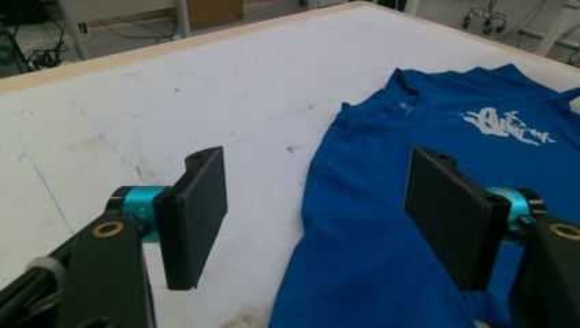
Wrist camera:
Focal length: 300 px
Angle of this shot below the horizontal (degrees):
41°
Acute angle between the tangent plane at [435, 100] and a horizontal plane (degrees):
7°
